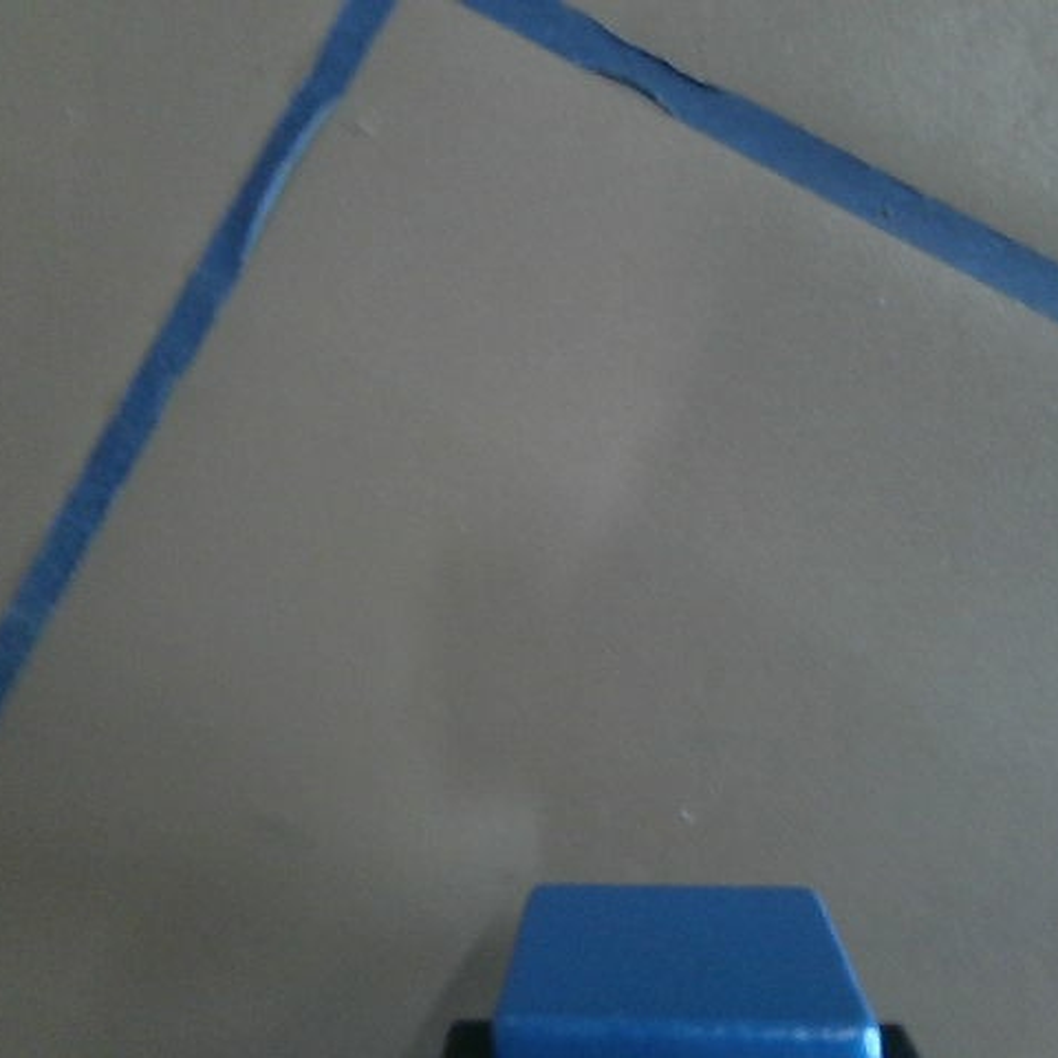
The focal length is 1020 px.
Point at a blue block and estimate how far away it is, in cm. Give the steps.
Position in the image: (624, 970)
Edge pixels: (510, 972), (851, 972)
Apparent span = 851 − 510 = 341 px
True span ≈ 4.8 cm
Depth = focal length × true span ÷ apparent span = 1020 × 4.8 ÷ 341 = 14.4 cm
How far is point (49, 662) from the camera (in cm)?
21.9
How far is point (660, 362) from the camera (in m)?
0.208
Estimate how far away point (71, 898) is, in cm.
21.7
